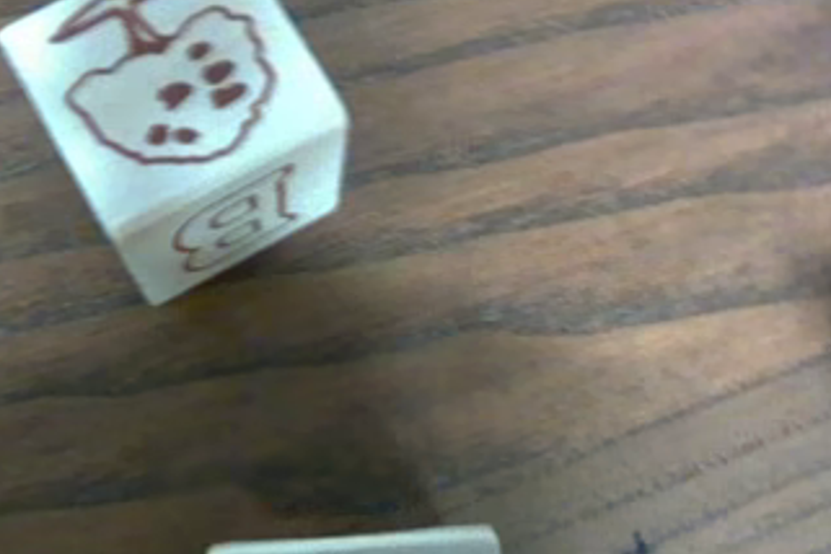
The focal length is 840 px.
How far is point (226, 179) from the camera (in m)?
0.094
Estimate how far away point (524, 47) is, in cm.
13.2
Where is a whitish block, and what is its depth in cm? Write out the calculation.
Position in the image: (172, 76)
Opposite edges: (74, 172), (304, 43)
Apparent span = √((304 - 74)² + (172 - 43)²) = 264 px
True span ≈ 3.0 cm
Distance from the camera = focal length × true span / apparent span = 840 × 3.0 / 264 = 9.5 cm
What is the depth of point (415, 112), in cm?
12.9
